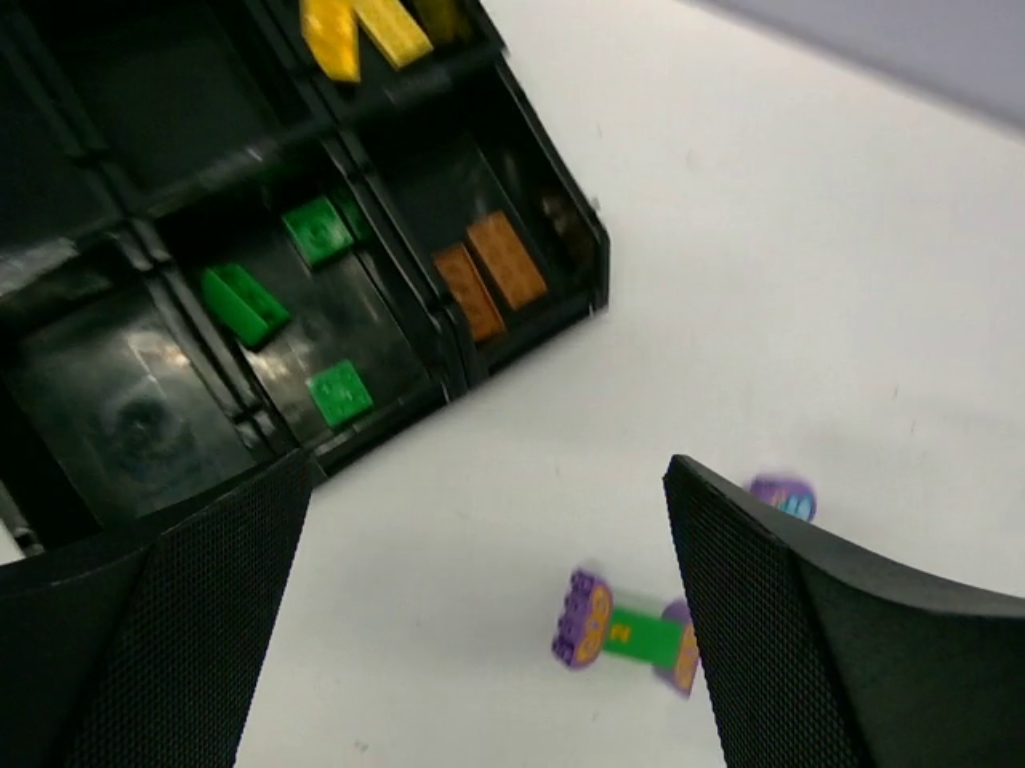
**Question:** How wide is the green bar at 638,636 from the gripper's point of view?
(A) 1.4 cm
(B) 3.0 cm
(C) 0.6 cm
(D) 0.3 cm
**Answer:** B

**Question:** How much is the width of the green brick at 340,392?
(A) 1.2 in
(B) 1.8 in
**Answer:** A

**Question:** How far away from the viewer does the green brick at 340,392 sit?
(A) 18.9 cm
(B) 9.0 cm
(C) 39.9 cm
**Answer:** C

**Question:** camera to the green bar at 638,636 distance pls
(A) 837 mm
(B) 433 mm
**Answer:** B

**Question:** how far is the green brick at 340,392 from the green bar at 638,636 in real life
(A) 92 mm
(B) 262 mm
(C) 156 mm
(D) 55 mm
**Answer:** B

